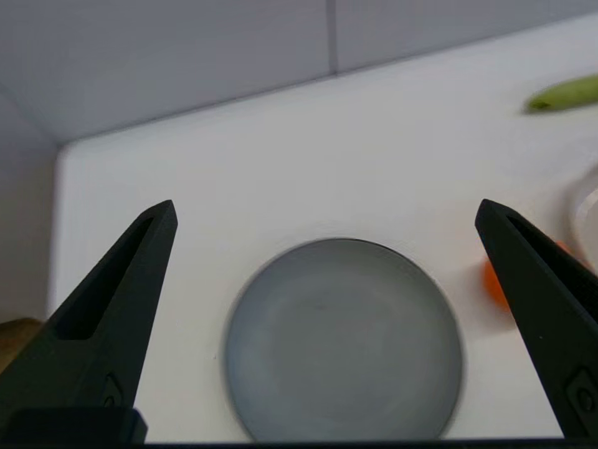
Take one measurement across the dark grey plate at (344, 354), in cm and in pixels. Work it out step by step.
Real size ~ 22.1 cm
Opposite edges: (226, 341), (459, 338)
Apparent size = sqrt((459 - 226)**2 + (341 - 338)**2) = 233 px
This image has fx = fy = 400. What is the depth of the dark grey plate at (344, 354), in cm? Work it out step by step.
Depth = focal length * real size / apparent size = 400 * 22.1 / 233 = 37.9 cm
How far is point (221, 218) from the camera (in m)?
0.481
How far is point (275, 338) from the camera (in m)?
0.403
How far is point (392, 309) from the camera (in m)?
0.404
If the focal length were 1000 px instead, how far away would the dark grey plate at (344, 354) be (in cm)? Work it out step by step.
Depth = focal length * real size / apparent size = 1000 * 22.1 / 233 = 94.8 cm
